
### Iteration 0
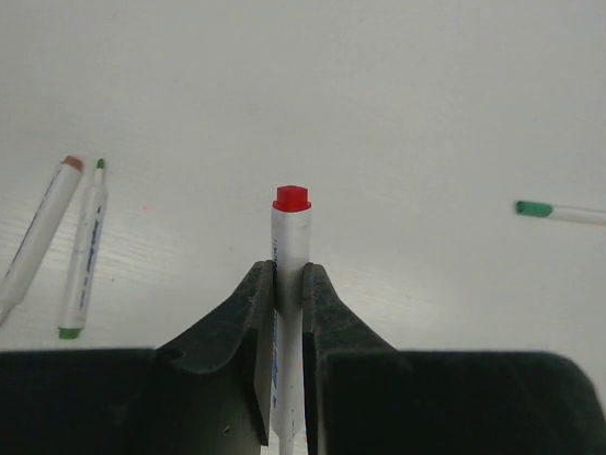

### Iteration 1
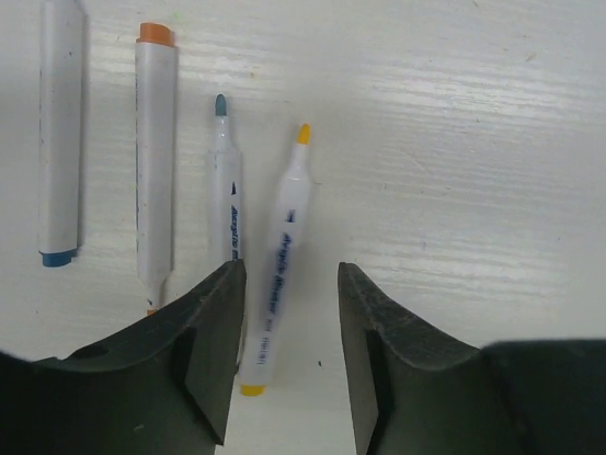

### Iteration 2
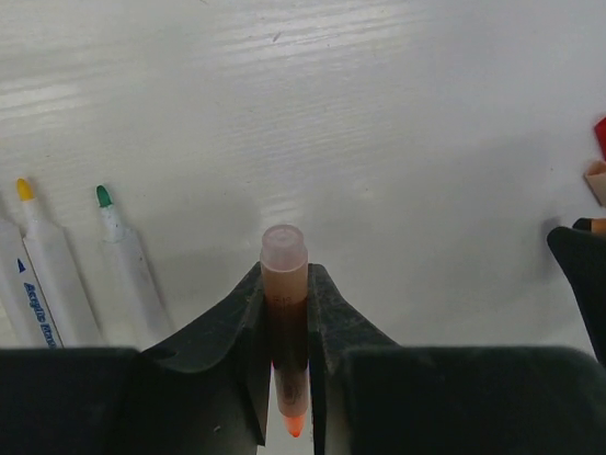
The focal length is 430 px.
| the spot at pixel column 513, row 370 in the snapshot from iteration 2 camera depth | 3 centimeters |
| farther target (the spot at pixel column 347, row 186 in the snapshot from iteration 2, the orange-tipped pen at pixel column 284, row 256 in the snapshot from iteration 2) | The spot at pixel column 347, row 186 in the snapshot from iteration 2 |
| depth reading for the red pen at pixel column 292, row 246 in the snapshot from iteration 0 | 14 centimeters |
